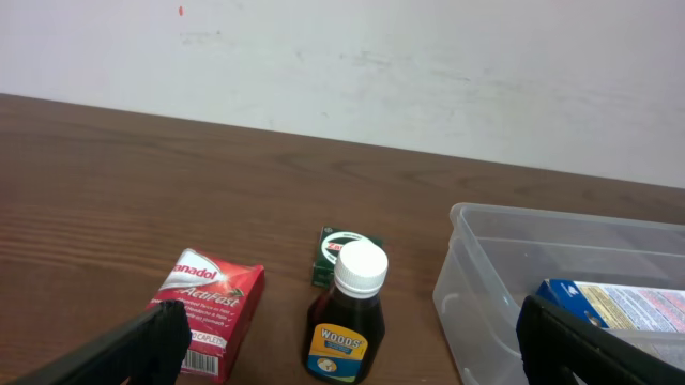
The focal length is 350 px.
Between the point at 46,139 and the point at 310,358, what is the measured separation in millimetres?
471

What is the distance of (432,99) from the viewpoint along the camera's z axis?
0.561m

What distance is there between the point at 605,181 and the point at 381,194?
480 millimetres

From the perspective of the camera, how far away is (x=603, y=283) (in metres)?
0.346

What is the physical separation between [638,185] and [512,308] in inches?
25.92

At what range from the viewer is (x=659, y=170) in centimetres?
64.6

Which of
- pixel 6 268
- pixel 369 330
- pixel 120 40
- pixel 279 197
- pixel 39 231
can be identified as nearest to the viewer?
pixel 369 330

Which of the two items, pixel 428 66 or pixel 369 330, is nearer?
pixel 369 330

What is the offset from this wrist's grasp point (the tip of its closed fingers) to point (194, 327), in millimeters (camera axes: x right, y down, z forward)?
(-98, 55, 132)

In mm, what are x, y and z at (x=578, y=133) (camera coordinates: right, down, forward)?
(406, -105, 600)

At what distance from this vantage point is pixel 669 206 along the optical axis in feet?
1.983

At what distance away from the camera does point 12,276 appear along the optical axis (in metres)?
0.278

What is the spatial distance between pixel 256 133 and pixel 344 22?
0.224 m

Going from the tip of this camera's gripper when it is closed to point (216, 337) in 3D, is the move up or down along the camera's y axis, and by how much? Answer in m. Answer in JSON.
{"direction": "down", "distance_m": 0.061}

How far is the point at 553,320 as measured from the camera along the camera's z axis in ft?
0.261

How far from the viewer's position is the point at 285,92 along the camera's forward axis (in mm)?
547

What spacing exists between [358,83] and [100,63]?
390mm

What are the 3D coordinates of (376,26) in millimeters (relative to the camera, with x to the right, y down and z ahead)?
(44, -241, 499)

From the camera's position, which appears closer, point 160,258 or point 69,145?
point 160,258

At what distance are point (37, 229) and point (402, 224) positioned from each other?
37.8cm

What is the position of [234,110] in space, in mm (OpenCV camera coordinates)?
(-179, -134, 561)

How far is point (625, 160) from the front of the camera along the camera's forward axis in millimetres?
633

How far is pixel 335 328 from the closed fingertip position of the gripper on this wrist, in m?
0.130

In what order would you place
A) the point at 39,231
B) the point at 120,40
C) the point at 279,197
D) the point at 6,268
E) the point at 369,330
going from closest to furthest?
the point at 369,330
the point at 6,268
the point at 39,231
the point at 279,197
the point at 120,40

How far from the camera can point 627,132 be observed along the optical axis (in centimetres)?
60.3

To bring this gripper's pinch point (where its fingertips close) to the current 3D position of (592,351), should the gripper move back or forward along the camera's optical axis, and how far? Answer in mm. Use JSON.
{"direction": "back", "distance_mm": 28}

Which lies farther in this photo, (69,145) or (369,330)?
(69,145)
